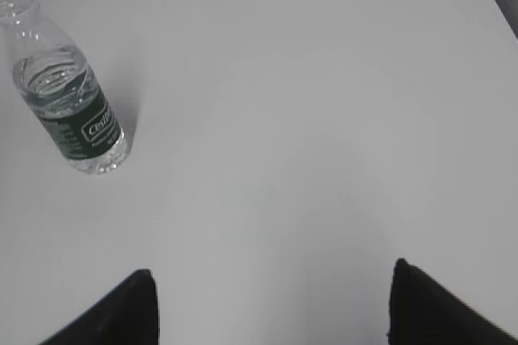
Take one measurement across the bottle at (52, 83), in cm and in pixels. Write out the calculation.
Actual size ≈ 6.0 cm
Edges: (26, 103), (86, 58)
Apparent size = √((86 - 26)² + (103 - 58)²) = 75 px
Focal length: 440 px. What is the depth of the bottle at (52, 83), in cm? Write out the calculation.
Distance = focal length · actual size / apparent size = 440 · 6.0 / 75 = 35.2 cm
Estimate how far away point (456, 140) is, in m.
0.43
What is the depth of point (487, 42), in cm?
51.1
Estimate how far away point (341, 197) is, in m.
0.41
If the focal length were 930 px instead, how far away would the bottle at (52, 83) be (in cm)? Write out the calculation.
Distance = focal length · actual size / apparent size = 930 · 6.0 / 75 = 74.4 cm
